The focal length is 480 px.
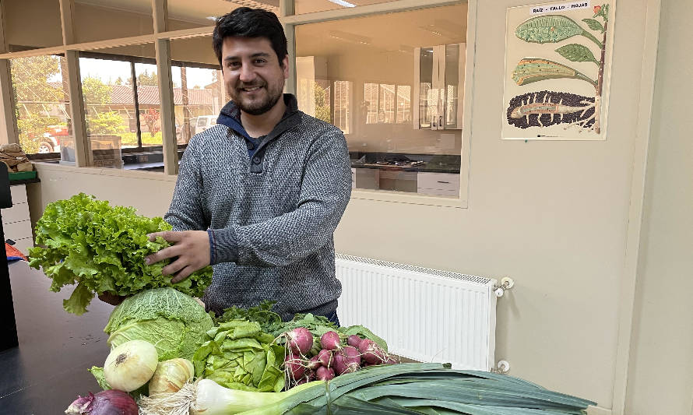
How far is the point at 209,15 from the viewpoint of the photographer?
3760mm

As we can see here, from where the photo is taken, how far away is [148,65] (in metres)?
4.14

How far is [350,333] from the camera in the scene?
1163mm

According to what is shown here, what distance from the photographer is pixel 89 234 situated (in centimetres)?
111

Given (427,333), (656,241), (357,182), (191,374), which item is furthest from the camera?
(357,182)

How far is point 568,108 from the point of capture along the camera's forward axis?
93.9 inches

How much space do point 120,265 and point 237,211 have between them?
41cm

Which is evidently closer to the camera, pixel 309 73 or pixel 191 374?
pixel 191 374

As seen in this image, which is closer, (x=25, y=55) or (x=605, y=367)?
(x=605, y=367)

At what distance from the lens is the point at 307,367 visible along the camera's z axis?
101cm

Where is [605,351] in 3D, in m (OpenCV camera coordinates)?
(1.34, 0.75, 2.47)

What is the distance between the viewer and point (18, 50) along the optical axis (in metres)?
5.08

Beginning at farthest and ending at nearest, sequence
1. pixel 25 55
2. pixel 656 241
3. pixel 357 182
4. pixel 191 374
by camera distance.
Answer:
pixel 25 55 > pixel 357 182 > pixel 656 241 > pixel 191 374

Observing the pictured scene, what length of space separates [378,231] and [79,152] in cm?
342

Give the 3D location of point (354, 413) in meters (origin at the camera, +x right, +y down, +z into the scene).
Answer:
(0.01, 0.37, 0.87)

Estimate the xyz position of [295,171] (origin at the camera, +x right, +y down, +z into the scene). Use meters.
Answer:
(-0.15, -0.11, 1.42)

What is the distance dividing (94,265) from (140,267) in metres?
0.11

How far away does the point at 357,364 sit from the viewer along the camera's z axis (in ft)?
3.40

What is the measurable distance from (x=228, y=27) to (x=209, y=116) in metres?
2.93

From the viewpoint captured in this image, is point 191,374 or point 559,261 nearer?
point 191,374

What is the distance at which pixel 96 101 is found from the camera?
465 centimetres

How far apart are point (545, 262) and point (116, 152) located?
3953mm

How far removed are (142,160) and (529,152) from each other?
3.38m
